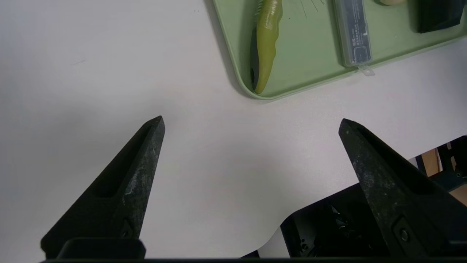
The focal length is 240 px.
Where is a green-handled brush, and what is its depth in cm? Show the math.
Position in the image: (265, 35)
Endpoints: (251, 44), (275, 47)
Size in pixels = sqrt((275 - 251)^2 + (47 - 44)^2) = 24 px
True size ≈ 2.6 cm
Distance from the camera = focal length * true size / size in pixels = 240 * 2.6 / 24 = 26.0 cm
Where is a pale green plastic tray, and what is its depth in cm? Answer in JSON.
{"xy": [307, 67], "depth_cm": 29.0}
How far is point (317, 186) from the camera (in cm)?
30.2
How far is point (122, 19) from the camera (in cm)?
24.3
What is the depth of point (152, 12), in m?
0.250
